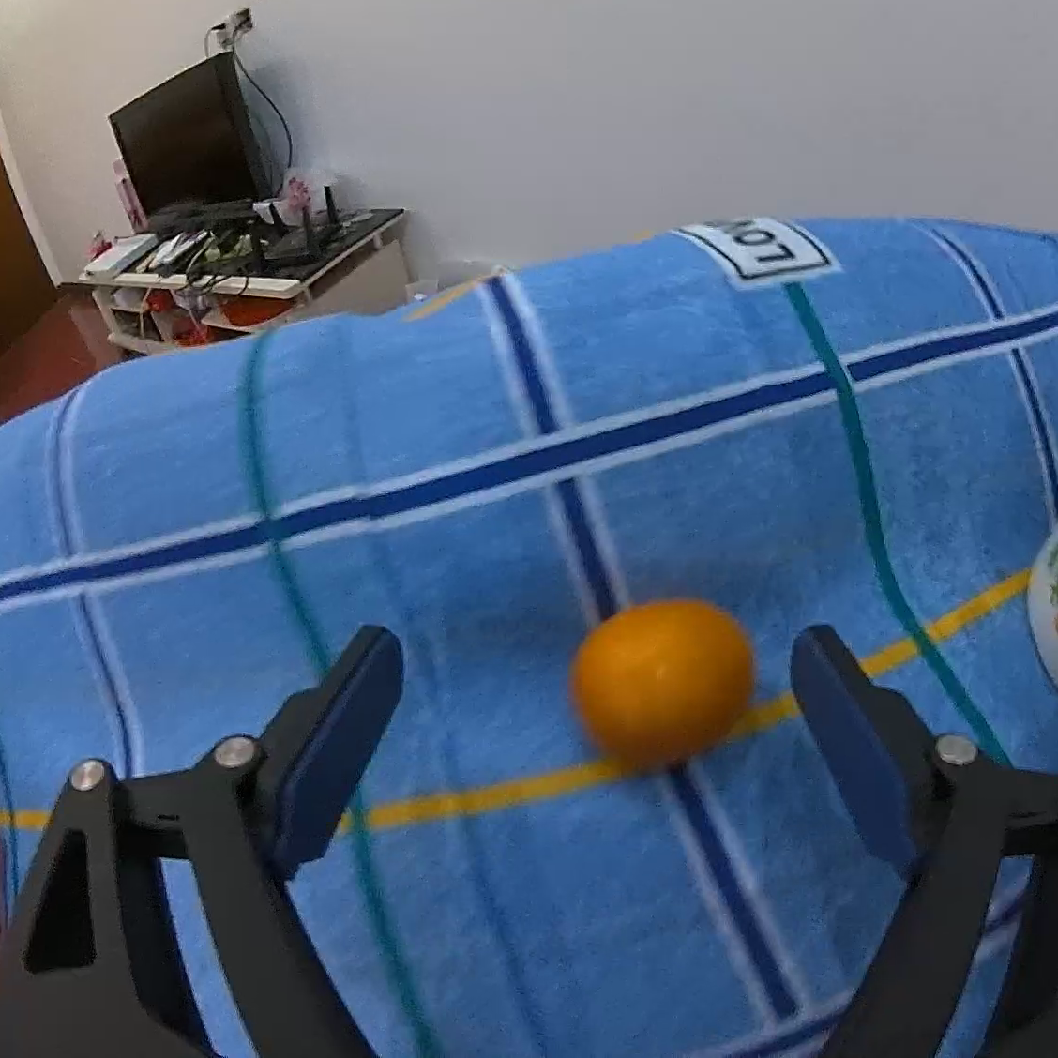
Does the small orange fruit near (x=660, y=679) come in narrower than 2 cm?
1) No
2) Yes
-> 1
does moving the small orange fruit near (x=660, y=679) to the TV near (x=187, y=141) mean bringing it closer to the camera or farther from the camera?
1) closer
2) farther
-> 2
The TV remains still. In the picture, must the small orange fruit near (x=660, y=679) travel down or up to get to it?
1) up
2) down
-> 1
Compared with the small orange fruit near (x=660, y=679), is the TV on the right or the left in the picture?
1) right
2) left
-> 2
